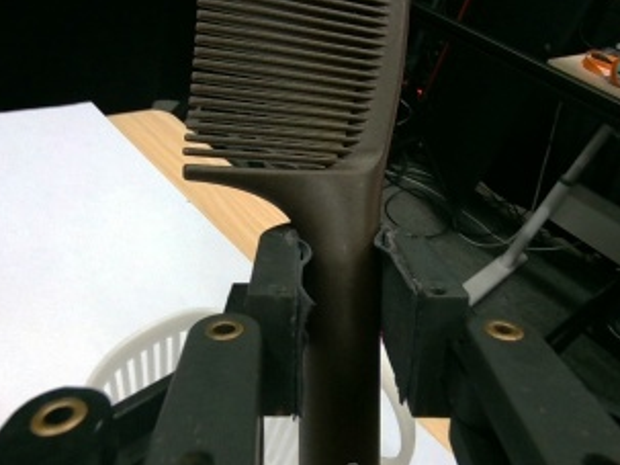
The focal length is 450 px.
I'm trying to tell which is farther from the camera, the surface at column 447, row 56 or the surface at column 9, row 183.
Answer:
The surface at column 447, row 56 is farther.
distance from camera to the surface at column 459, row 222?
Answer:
Depth: 1.72 m.
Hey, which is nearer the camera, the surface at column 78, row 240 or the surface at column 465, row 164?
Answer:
The nearer one is the surface at column 78, row 240.
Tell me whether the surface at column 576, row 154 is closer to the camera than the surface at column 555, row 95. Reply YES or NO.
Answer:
NO
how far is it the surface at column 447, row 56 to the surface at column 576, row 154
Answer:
Looks like 0.59 m.
